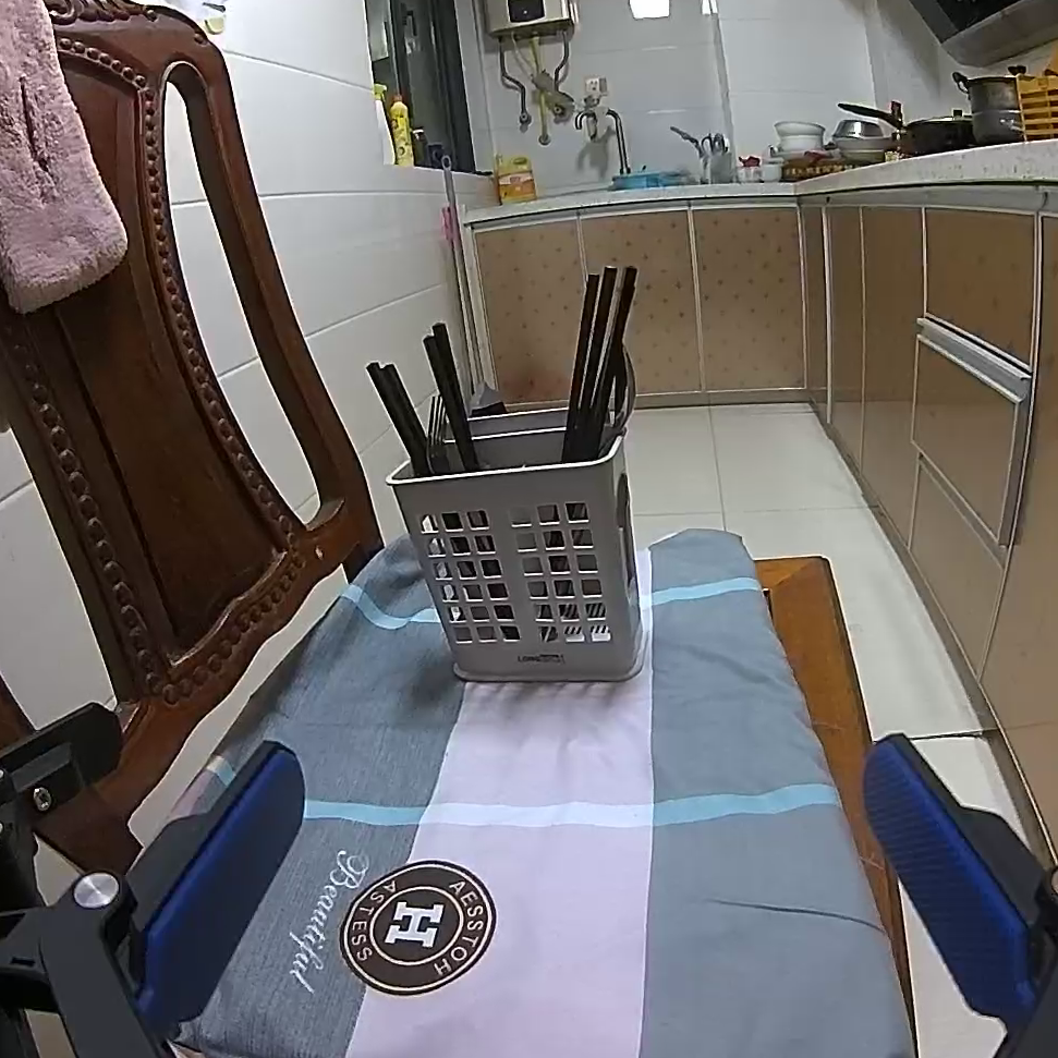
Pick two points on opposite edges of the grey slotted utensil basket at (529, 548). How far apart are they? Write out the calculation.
Real size ≈ 18.4 cm
Opposite edges: (501, 415), (528, 680)
Size in the image = √((528 - 501)² + (680 - 415)²) = 266 px
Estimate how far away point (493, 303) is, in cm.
232.0
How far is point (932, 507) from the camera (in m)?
1.079
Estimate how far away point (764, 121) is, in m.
2.004
